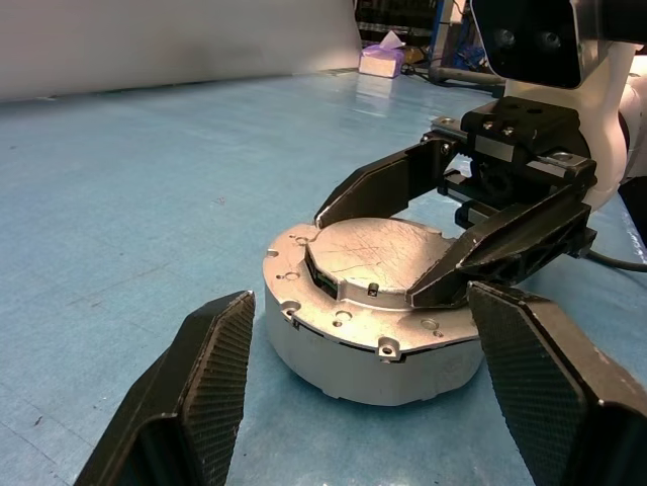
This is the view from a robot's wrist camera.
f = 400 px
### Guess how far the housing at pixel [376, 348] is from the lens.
12.1 centimetres.

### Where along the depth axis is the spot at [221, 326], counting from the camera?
8.2 centimetres.

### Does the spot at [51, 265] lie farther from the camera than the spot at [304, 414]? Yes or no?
Yes.

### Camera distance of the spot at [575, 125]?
15.9 centimetres.

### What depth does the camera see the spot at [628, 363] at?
18.2 centimetres.

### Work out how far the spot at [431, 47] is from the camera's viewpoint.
122.0 centimetres.

